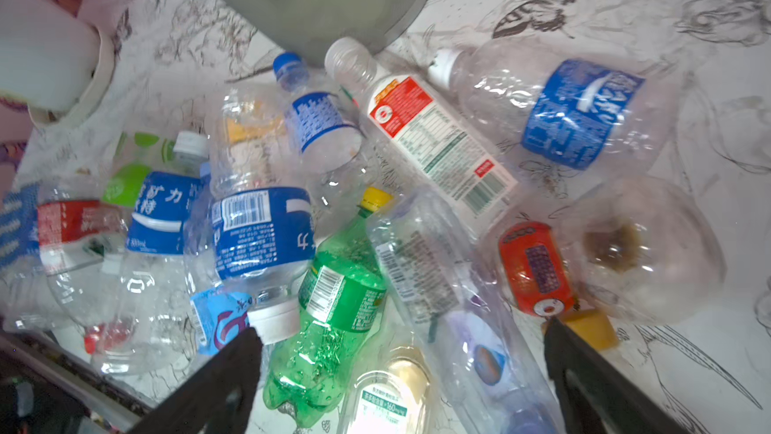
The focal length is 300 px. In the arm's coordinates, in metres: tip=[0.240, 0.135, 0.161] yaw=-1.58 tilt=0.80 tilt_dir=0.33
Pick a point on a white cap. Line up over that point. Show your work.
White cap: pixel (275, 321)
Where the gripper would land: (444, 317)
Offset right in the image ≈ -0.108 m
Offset up in the image ≈ -0.009 m
Image right, in the arm's axes = (cos(yaw), sin(yaw)) = (cos(-1.58), sin(-1.58)) = (-0.009, -1.000)
Image up, in the arm's axes = (-sin(yaw), cos(yaw)) = (1.000, -0.009)
Move = offset right * image right + offset up * image up = -0.108 * (-0.009, -1.000) + (-0.009) * (1.000, -0.009) = (-0.008, 0.108) m
Goal = tip + move = (0.240, 0.135) + (-0.008, 0.108) = (0.232, 0.243) m
Distance to move = sqrt((-0.008)^2 + 0.108^2) = 0.108 m
Already lined up (within 0.02 m)? 0.108 >= 0.02, so no
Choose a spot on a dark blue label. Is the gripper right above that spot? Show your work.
Dark blue label: pixel (589, 92)
Where the gripper would land: (444, 317)
Offset right in the image ≈ 0.088 m
Offset up in the image ≈ 0.119 m
Image right, in the arm's axes = (cos(yaw), sin(yaw)) = (cos(-1.58), sin(-1.58)) = (-0.009, -1.000)
Image up, in the arm's axes = (-sin(yaw), cos(yaw)) = (1.000, -0.009)
Move = offset right * image right + offset up * image up = 0.088 * (-0.009, -1.000) + 0.119 * (1.000, -0.009) = (0.118, -0.089) m
Goal = tip + move = (0.240, 0.135) + (0.118, -0.089) = (0.358, 0.046) m
Distance to move = sqrt(0.118^2 + (-0.089)^2) = 0.148 m
Lined up (within 0.02 m)? 0.148 >= 0.02, so no
